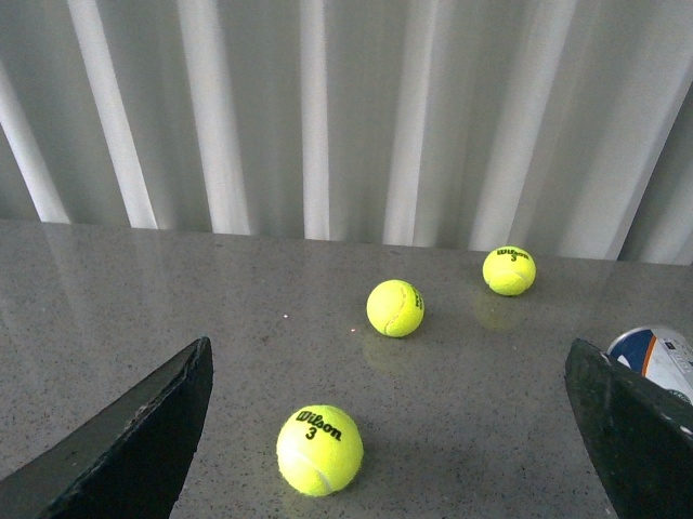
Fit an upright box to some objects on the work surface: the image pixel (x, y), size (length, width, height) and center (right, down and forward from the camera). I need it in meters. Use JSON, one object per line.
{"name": "yellow tennis ball", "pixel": [319, 449], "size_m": [0.065, 0.047, 0.062], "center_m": [-0.021, 0.156, 0.336]}

